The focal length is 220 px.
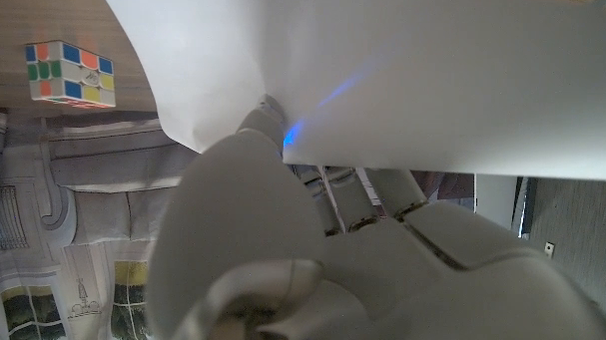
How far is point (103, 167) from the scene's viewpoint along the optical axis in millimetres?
693

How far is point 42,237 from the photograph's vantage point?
2.207ft

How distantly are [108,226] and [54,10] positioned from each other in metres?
0.748

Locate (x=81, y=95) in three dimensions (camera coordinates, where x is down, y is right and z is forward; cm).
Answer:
(-8.2, -26.4, 25.8)

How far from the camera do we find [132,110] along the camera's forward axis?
65.4 cm

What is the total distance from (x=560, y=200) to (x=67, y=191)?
2362 millimetres

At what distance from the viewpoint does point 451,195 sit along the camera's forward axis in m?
0.792

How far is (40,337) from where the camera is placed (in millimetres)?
714

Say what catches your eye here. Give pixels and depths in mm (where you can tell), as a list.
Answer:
- paper [399,72]
- block [69,73]: 247 mm

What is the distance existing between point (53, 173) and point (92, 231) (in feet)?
0.647

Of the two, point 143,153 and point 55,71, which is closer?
point 55,71

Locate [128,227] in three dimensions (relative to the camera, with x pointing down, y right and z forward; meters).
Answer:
(0.178, -0.585, 0.717)

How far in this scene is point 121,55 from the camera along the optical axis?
0.277m

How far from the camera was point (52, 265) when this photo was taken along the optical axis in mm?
691

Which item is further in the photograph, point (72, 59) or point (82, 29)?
point (72, 59)

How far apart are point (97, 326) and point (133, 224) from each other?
1.165 feet

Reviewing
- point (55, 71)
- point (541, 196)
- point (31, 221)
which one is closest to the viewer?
point (55, 71)

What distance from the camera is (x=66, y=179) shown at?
671mm
